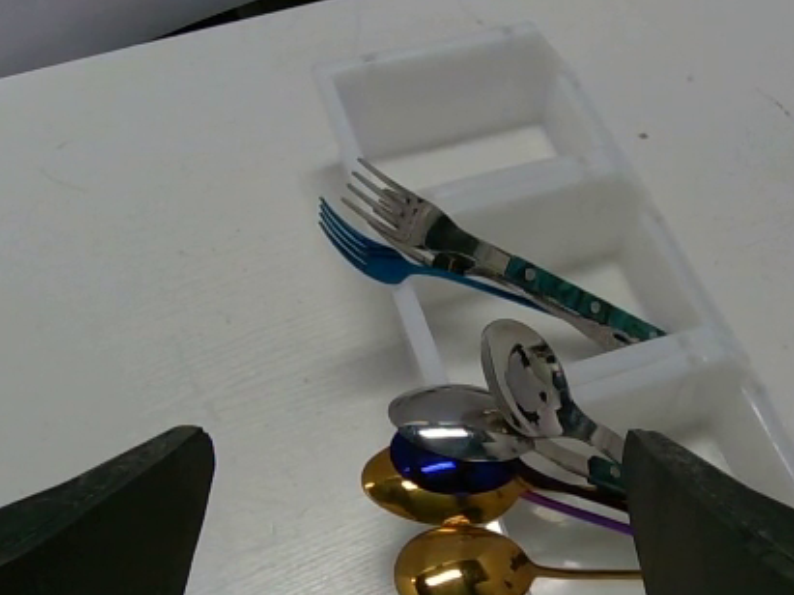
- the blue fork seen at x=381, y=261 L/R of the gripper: left
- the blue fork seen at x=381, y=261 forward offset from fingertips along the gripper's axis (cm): 18.5
